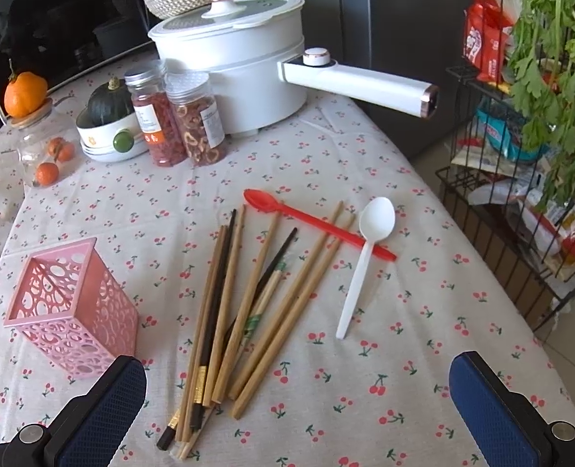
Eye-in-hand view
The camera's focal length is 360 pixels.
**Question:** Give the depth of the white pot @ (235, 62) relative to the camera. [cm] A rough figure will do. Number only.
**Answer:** 44

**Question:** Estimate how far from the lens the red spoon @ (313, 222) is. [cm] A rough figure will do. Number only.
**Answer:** 38

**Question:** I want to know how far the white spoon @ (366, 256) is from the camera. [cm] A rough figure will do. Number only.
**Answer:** 33

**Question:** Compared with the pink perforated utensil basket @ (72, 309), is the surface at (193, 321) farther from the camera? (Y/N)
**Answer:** Y

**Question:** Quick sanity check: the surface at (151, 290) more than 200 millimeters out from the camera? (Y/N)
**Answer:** Y

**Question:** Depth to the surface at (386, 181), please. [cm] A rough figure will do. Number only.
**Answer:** 42

